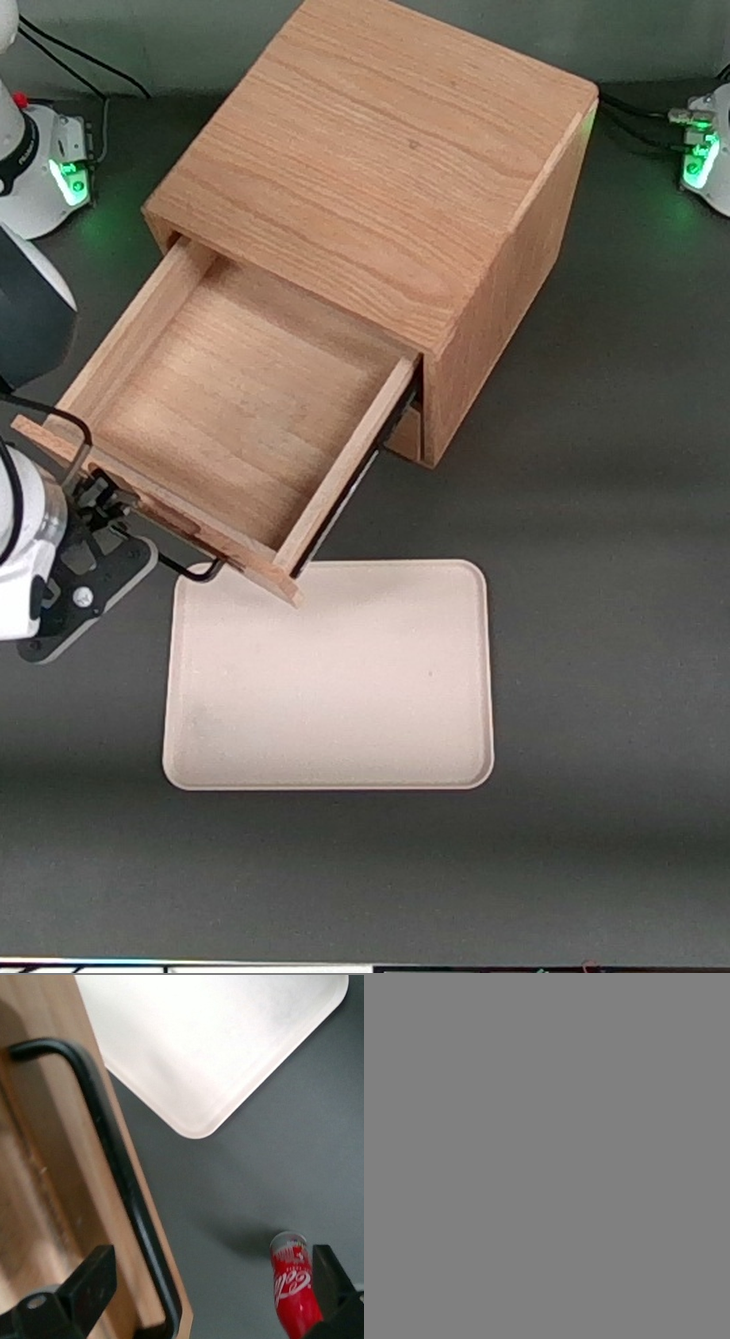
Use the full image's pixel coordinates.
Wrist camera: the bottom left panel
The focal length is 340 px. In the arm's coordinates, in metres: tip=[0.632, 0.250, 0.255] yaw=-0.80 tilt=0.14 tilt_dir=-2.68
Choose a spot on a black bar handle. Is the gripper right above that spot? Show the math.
Black bar handle: pixel (118, 1178)
Spot straight below the gripper: (233, 1122)
Offset right in the image ≈ -0.044 m
Offset up in the image ≈ 0.033 m, after correcting for the viewing angle (in raw pixels, the point is below the landing spot)
Image right, in the arm's axes = (cos(yaw), sin(yaw)) = (cos(-0.80), sin(-0.80)) = (0.697, -0.717)
Image up, in the arm's axes = (-sin(yaw), cos(yaw)) = (0.717, 0.697)
Move = offset right · image right + offset up · image up = -0.044 · (0.697, -0.717) + 0.033 · (0.717, 0.697) = (-0.007, 0.055) m
New position = tip + move = (0.632, 0.250) + (-0.007, 0.055) = (0.625, 0.305) m
Length of the move = √((-0.007)² + 0.055²) = 0.055 m
Lined up (within 0.02 m)? 0.055 ≥ 0.02, so no
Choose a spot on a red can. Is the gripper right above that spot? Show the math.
Red can: pixel (289, 1289)
Spot straight below the gripper: (233, 1122)
Offset right in the image ≈ 0.060 m
Offset up in the image ≈ -0.160 m
Image right, in the arm's axes = (cos(yaw), sin(yaw)) = (cos(-0.80), sin(-0.80)) = (0.697, -0.717)
Image up, in the arm's axes = (-sin(yaw), cos(yaw)) = (0.717, 0.697)
Move = offset right · image right + offset up · image up = 0.060 · (0.697, -0.717) + (-0.160) · (0.717, 0.697) = (-0.073, -0.155) m
New position = tip + move = (0.632, 0.250) + (-0.073, -0.155) = (0.559, 0.095) m
Length of the move = √((-0.073)² + (-0.155)²) = 0.171 m
Lined up (within 0.02 m)? 0.171 ≥ 0.02, so no
